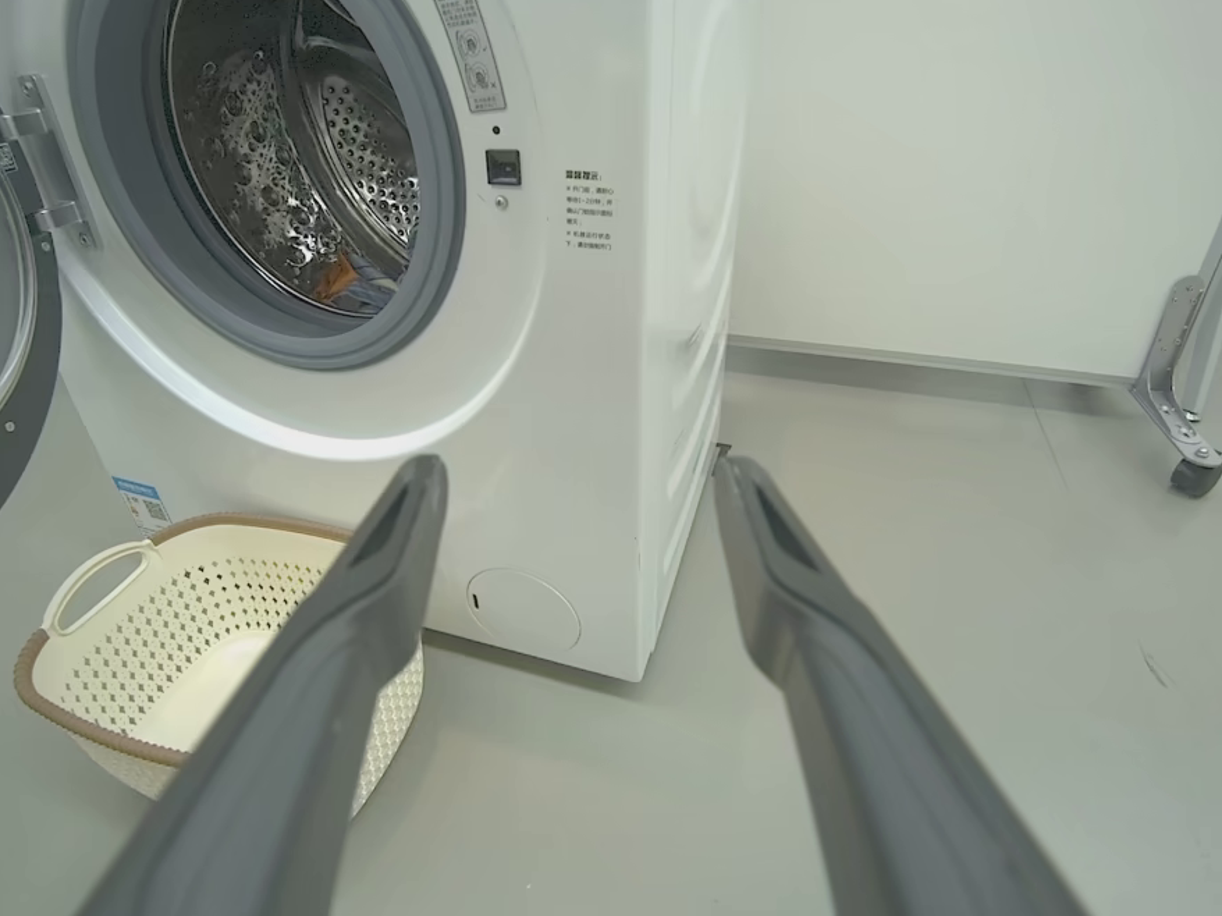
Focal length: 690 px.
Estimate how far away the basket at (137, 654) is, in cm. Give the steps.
True span ≈ 21.9 cm
Edges: (75, 738), (240, 516)
Apparent span = √((240 - 75)² + (738 - 516)²) = 277 px
Depth = focal length × true span / apparent span = 690 × 21.9 / 277 = 54.6 cm
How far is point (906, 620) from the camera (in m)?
0.652
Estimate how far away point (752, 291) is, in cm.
99.8
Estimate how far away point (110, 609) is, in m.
0.554
